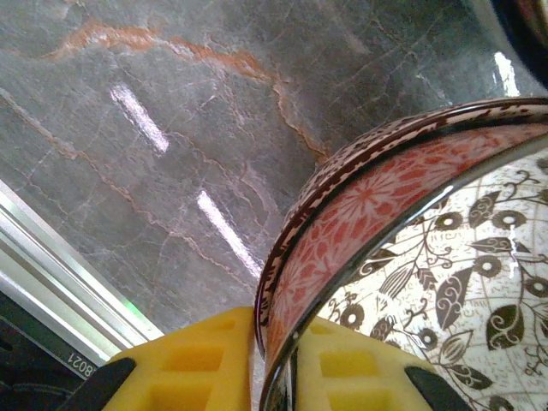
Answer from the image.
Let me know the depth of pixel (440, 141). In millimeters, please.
71 millimetres from the camera.
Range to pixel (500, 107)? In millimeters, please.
Roughly 68 millimetres.
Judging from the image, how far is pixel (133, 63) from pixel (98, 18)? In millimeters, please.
Roughly 17 millimetres.
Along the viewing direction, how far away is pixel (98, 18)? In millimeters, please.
Maybe 114 millimetres.
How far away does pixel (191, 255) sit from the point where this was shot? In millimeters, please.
It's 160 millimetres away.
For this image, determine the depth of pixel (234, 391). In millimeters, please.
It's 59 millimetres away.
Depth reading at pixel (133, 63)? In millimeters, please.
Its depth is about 120 millimetres.
